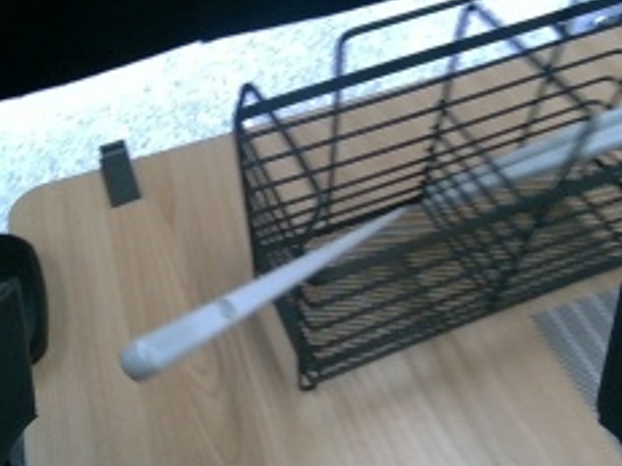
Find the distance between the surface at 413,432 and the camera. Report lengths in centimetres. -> 28.2 cm
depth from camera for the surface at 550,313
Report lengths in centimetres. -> 32.1 cm
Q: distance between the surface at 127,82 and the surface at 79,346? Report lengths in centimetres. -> 124.8 cm
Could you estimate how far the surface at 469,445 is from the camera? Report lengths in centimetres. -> 27.8 cm
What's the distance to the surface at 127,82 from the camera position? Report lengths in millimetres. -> 1433 mm
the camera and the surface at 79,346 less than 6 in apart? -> no
